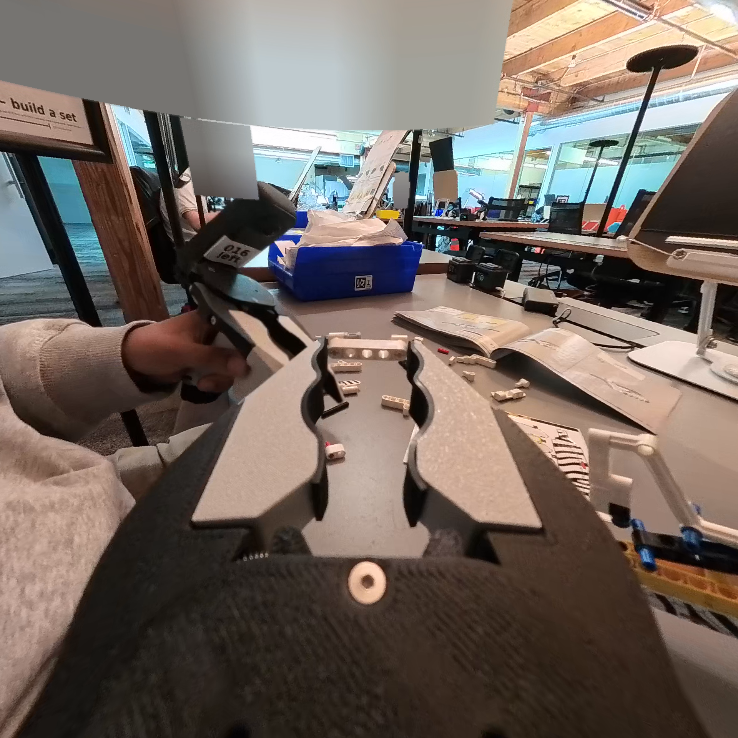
I'm trying to figure out if the point at (412, 288) or the point at (587, 77) is closer to the camera. Which?

The point at (412, 288) is closer.

Is the point at (198, 296) in front of the point at (670, 551), as seen from the camera? (Y/N)

N

Check whether the point at (158, 314) lies at a greater depth than the point at (665, 251). (Y/N)

Y

Depth to the point at (177, 391), please. In inches, please.

It's 60.4 in away.

How far apart are the point at (198, 296) and the point at (412, 288) in real space, point to point (inches)?

Around 23.2 in.

